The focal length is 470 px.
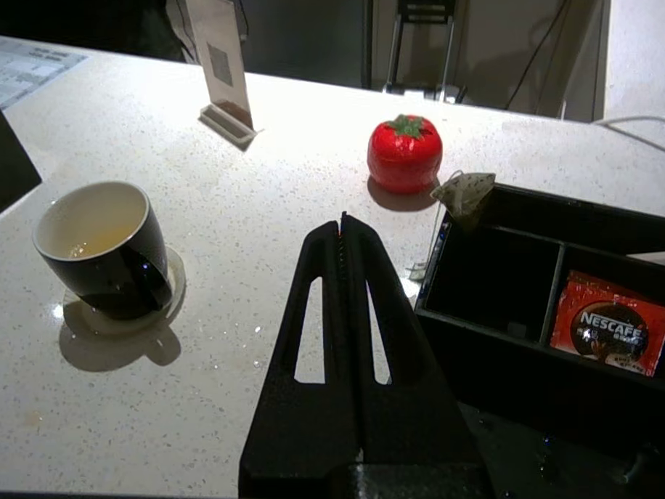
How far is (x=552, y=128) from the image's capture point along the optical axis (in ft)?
1.79

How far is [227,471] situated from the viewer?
31.1 centimetres

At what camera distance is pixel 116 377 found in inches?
14.29

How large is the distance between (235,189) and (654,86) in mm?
523

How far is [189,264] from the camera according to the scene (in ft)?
1.44

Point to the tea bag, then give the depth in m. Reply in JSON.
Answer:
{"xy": [466, 193], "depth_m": 0.327}

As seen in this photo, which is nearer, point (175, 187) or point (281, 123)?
point (175, 187)

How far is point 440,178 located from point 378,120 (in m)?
0.13

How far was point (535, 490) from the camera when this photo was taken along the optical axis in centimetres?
29.2

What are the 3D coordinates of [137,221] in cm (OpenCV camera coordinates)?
(-15.9, -2.2, 36.7)

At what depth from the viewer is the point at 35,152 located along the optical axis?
22.77 inches

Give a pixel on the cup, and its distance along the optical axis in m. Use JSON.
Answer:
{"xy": [108, 259], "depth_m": 0.324}

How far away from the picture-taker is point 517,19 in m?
1.44

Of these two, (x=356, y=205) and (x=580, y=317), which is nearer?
(x=580, y=317)

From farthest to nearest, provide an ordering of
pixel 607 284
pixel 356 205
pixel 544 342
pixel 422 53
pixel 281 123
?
pixel 422 53, pixel 281 123, pixel 356 205, pixel 607 284, pixel 544 342

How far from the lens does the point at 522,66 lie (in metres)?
1.55

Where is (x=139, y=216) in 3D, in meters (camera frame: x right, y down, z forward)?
(-0.157, -0.027, 0.366)

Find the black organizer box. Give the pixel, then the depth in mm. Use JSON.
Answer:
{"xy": [550, 375], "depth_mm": 294}

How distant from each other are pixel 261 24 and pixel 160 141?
46.30 inches

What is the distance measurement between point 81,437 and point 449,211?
0.32 m
